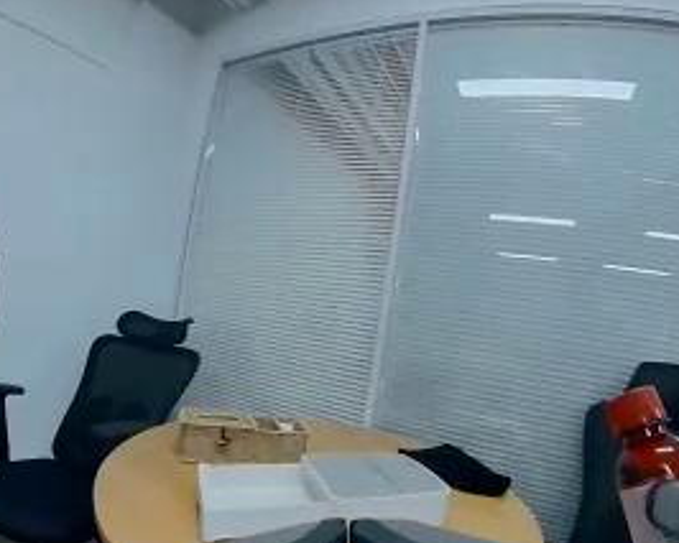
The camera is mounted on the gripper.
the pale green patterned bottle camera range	Not in view
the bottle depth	14cm
